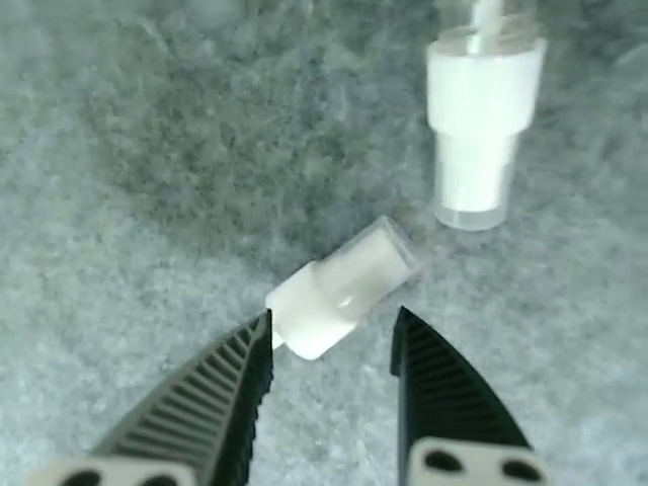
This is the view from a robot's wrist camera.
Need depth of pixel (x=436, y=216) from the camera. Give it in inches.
roughly 5.2 inches
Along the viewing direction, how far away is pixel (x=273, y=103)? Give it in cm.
roughly 12.2 centimeters
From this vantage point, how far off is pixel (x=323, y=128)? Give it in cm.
roughly 12.4 centimeters
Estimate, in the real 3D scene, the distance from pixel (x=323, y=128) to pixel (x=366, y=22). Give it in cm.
roughly 2.7 centimeters
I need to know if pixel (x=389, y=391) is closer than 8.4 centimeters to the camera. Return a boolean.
false
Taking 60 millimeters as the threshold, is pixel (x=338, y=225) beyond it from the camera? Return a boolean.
true
